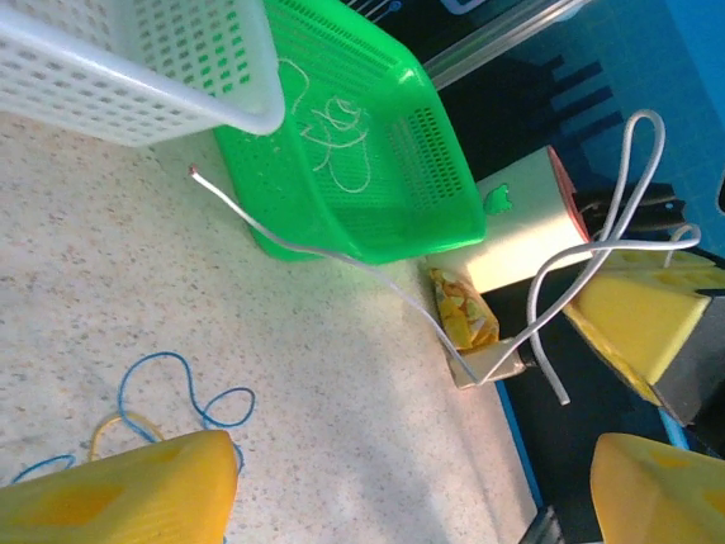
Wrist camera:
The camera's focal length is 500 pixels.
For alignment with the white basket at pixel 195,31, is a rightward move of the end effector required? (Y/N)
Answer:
N
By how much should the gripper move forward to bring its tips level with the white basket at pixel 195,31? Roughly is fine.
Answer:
Around 31 cm forward.
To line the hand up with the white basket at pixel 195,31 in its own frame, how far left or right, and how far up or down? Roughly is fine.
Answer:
It's 15 cm left and 7 cm up.
